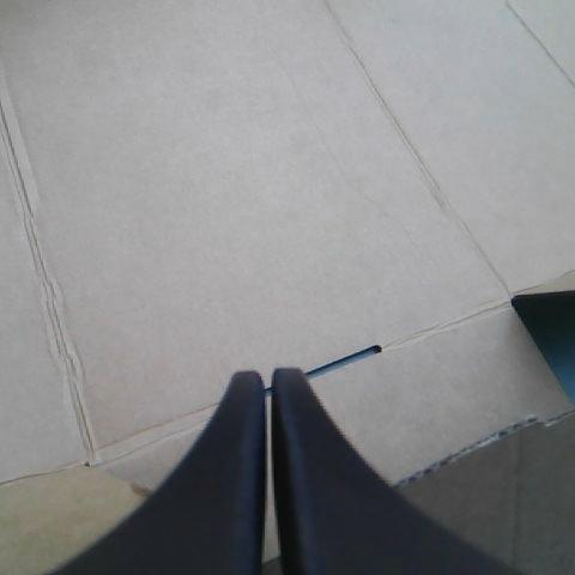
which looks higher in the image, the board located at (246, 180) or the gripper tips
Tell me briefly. In the image, the board located at (246, 180) appears higher than the gripper tips.
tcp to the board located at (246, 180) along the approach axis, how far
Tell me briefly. 0.174 m in the pointing direction.
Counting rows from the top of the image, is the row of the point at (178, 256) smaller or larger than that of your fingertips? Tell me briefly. The row number is smaller for the point at (178, 256).
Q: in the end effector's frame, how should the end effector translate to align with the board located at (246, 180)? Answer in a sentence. Jog 0.008 m left and 0.007 m up.
